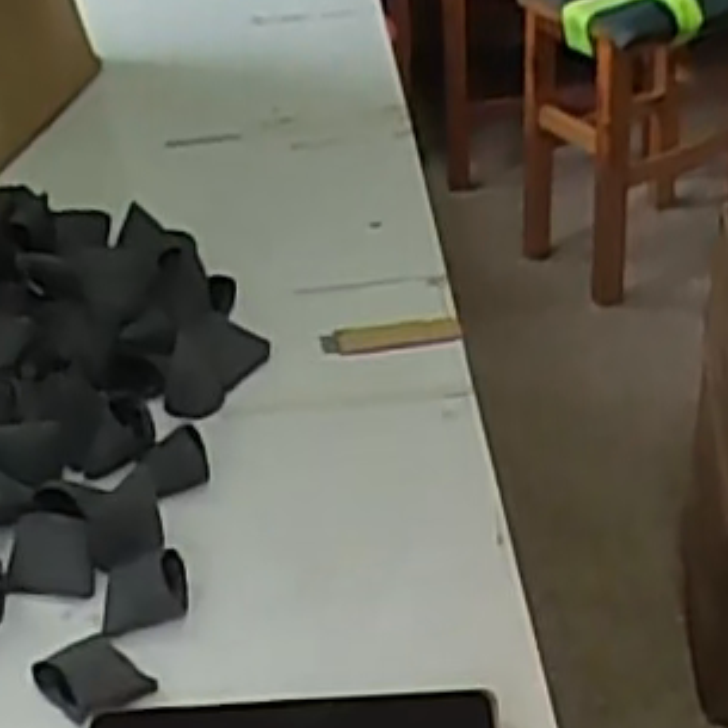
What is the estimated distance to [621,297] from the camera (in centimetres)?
221.1

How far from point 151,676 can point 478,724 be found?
0.138 metres

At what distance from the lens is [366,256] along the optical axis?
3.400 ft

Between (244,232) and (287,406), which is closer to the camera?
(287,406)

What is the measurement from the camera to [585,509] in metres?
1.811

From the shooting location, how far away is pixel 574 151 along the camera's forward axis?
7.396 ft

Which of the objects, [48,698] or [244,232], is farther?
[244,232]

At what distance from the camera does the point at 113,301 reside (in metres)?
0.753

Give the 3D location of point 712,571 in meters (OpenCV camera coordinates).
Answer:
(0.361, 0.215, 1.394)

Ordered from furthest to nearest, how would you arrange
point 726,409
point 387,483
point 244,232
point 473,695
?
point 726,409
point 244,232
point 387,483
point 473,695

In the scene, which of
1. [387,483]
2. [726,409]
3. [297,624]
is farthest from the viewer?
[726,409]

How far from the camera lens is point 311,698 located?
52.9 centimetres

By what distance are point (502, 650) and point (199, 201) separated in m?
0.543

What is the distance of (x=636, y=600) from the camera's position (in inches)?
63.85

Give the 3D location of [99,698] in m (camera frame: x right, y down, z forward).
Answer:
(-0.107, 0.135, 0.534)

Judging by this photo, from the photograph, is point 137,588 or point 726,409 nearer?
point 137,588

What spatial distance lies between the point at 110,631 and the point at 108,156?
494 mm

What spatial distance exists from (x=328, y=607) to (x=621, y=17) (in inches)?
56.96

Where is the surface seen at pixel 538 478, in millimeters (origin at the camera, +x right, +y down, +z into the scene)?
(237, 156, 1840)

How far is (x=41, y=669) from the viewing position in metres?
0.548

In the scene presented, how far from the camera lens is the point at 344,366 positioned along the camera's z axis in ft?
2.459

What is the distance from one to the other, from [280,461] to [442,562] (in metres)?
0.112

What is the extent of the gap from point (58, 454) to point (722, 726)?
3.315ft
